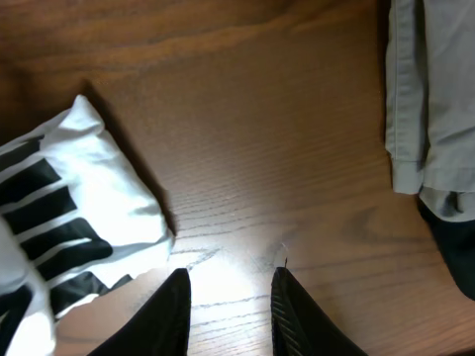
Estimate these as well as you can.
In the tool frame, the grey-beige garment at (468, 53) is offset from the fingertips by one hundred seventy-seven millimetres to the right, fifty-six millimetres up and one hundred eighty-five millimetres forward.
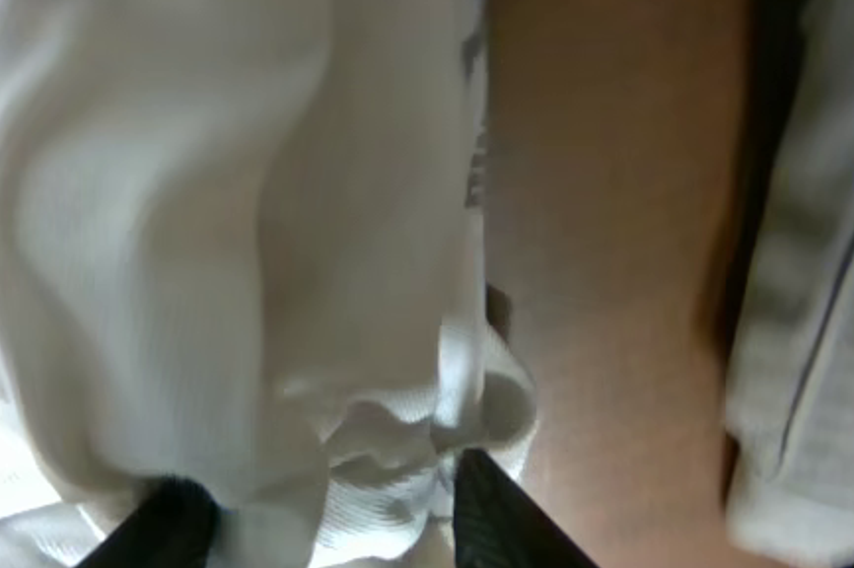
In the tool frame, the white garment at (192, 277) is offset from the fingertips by eighteen millimetres to the left, thirty-seven millimetres up and one millimetre forward.
